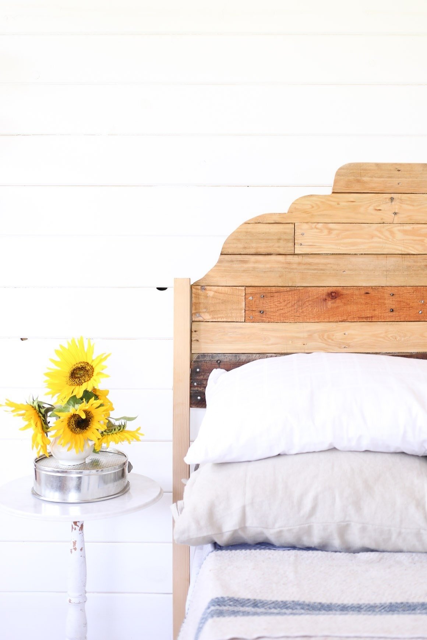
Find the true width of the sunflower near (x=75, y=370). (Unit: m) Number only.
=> 0.18
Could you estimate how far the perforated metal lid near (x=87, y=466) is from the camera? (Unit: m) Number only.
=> 2.45
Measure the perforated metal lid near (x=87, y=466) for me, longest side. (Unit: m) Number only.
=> 0.26
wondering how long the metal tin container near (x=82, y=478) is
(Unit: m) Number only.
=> 0.27
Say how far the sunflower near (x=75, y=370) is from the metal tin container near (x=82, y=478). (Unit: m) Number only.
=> 0.31
